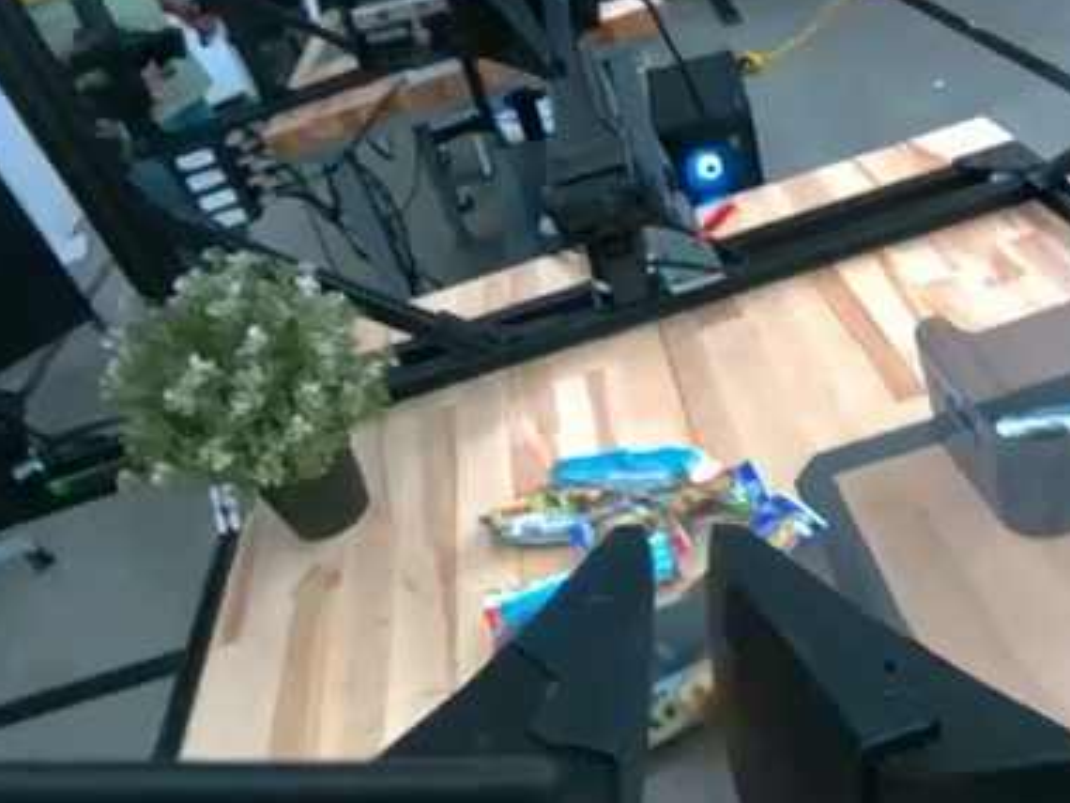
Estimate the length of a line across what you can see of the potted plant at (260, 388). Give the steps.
Real size ≈ 17.4 cm
Edges: (108, 341), (361, 420)
Apparent size = √((361 − 108)² + (420 − 341)²) = 265 px
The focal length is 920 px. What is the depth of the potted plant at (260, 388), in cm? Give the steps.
Distance = focal length × real size / apparent size = 920 × 17.4 / 265 = 60.4 cm
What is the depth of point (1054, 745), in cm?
6.0
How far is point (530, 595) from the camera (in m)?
0.56
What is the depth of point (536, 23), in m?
0.42
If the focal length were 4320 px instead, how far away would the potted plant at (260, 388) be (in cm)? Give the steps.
Distance = focal length × real size / apparent size = 4320 × 17.4 / 265 = 283.7 cm
